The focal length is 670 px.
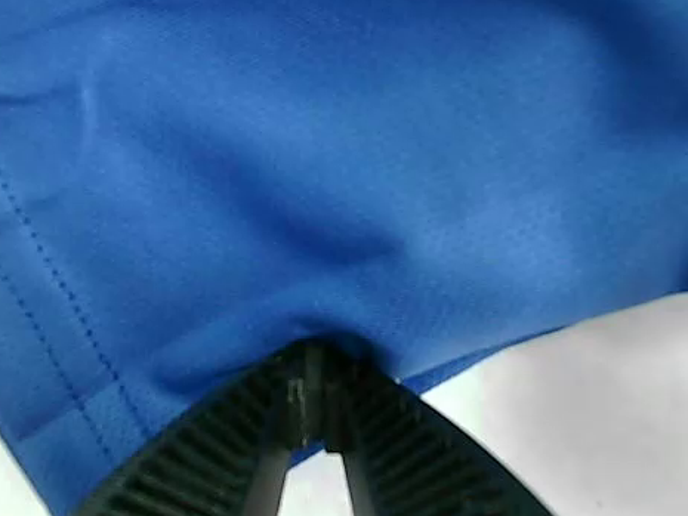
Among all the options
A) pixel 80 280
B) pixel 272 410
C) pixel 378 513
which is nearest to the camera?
pixel 378 513

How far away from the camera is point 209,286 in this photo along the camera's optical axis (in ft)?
0.421

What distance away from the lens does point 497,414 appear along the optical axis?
0.134 meters

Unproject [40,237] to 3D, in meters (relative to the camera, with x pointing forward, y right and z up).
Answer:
(0.129, -0.058, 0.004)

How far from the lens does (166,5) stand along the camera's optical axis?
4.62 inches

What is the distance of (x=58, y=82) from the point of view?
12.2cm

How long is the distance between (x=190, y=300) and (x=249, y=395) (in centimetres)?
2.8

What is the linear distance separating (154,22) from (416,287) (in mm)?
65

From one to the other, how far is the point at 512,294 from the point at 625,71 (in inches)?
1.65

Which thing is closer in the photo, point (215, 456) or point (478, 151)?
point (215, 456)

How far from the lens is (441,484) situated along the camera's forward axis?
0.088 meters

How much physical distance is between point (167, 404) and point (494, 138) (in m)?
0.082

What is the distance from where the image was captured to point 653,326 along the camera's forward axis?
12.8cm

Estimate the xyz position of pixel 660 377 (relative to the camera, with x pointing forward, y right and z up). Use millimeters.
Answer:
(130, 62, -24)

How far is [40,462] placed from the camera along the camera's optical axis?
142 millimetres

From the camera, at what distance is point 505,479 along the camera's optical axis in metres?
0.088

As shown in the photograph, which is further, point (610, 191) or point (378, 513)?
point (610, 191)
